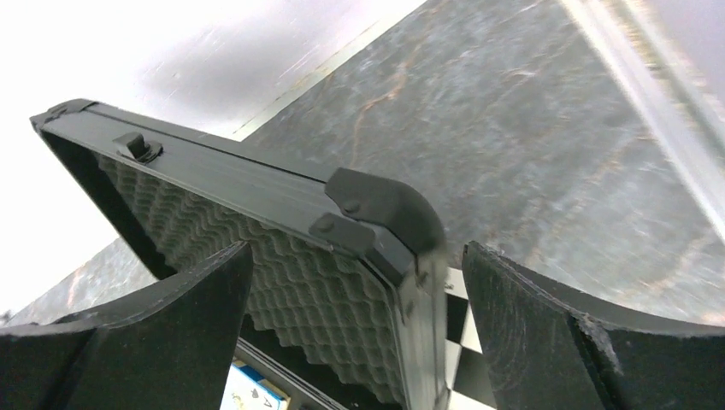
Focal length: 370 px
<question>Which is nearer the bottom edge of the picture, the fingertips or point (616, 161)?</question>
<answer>The fingertips.</answer>
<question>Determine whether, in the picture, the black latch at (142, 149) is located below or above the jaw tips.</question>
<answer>Above.</answer>
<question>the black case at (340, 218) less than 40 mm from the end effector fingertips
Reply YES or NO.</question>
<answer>YES.</answer>
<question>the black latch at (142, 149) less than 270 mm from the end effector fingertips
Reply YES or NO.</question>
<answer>YES.</answer>
